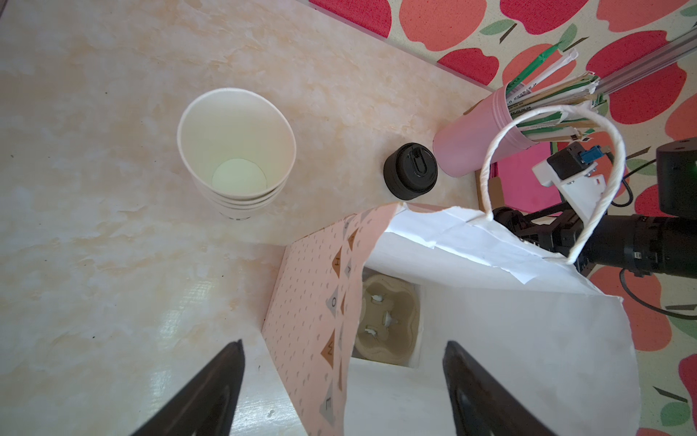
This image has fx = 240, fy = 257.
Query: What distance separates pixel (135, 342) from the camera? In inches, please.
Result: 10.4 in.
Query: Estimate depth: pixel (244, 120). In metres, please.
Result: 0.229 m.
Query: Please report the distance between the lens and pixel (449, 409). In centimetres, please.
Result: 26.8 cm.
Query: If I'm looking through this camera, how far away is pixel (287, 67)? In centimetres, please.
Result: 41.1 cm.
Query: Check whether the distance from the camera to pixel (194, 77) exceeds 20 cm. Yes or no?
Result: Yes.
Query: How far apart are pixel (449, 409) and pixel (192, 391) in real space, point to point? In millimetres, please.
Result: 299 mm.
